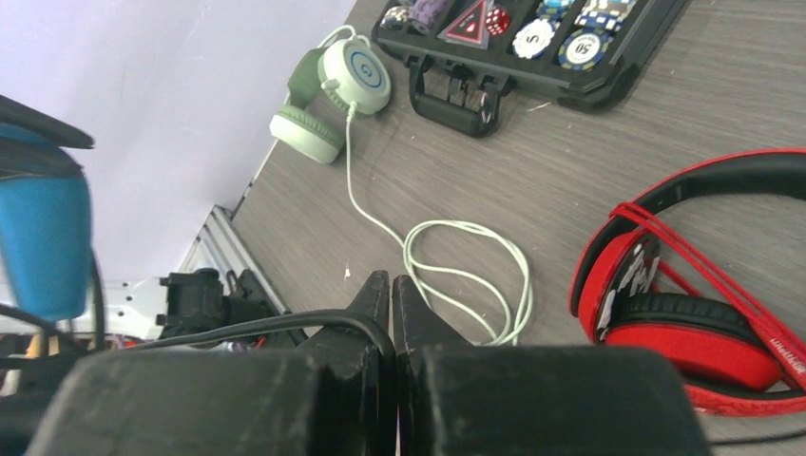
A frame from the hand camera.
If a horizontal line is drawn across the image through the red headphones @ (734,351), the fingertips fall above it.
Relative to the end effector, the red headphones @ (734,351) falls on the right.
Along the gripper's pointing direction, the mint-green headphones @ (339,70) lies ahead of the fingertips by 38 cm.
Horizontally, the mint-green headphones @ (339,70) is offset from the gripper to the left.
